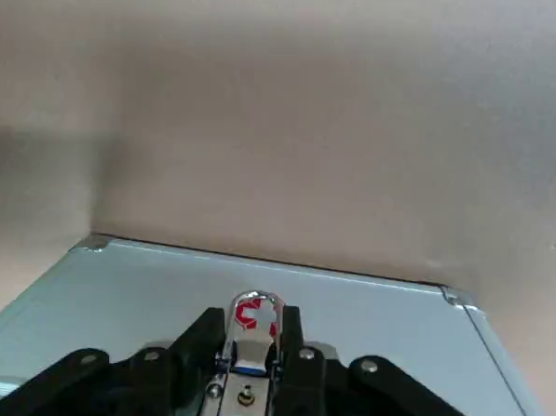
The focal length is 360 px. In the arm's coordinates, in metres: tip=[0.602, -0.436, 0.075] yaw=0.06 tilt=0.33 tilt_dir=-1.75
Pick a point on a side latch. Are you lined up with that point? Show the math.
Side latch: pixel (252, 315)
Going straight down, the gripper lands at: (251, 325)
Error right in the picture ~ -0.001 m
Error up in the picture ~ -0.005 m (measured in the arm's xy plane; from this camera angle, the point appears above the landing spot)
Picture right, in the arm's axes = (cos(yaw), sin(yaw)) = (cos(0.06), sin(0.06)) = (0.998, 0.060)
Picture up, in the arm's axes = (-sin(yaw), cos(yaw)) = (-0.060, 0.998)
Move = error right * picture right + error up * picture up = -0.001 * (0.998, 0.060) + (-0.005) * (-0.060, 0.998) = (-0.001, -0.005) m
New position = tip + move = (0.602, -0.436) + (-0.001, -0.005) = (0.601, -0.441) m
Distance to move = sqrt((-0.001)**2 + (-0.005)**2) = 0.005 m
Lined up (within 0.02 m)? 0.005 < 0.02, so yes
